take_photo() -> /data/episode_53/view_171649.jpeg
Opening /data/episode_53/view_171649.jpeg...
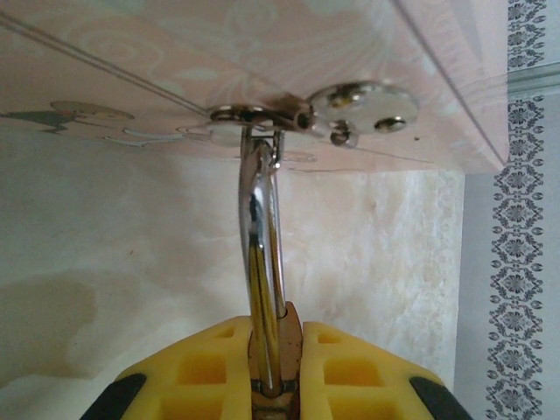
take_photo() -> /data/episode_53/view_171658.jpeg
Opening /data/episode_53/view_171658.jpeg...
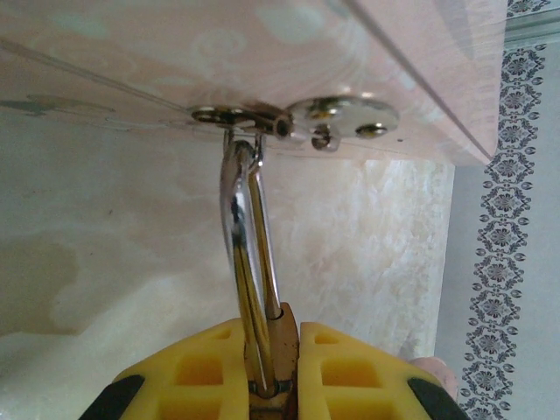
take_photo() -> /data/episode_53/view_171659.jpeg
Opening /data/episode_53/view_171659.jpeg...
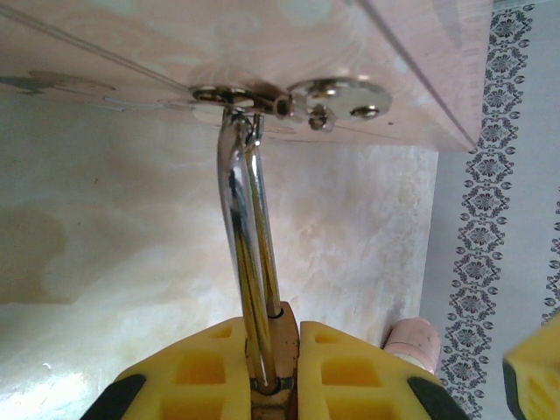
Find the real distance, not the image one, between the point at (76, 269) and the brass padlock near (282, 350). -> 6.3 centimetres.
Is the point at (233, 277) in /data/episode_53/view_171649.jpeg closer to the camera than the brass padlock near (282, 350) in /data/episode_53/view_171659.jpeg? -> No.
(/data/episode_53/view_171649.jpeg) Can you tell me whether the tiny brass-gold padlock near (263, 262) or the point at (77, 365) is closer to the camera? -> The tiny brass-gold padlock near (263, 262).
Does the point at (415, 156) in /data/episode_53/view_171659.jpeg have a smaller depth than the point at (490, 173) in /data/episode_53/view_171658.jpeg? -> Yes.
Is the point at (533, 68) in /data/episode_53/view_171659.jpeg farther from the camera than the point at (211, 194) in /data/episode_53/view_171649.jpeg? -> Yes.
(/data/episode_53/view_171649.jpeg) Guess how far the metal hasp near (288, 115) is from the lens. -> 6.3 centimetres.
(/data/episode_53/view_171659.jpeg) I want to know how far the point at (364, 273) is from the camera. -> 30.9 centimetres.
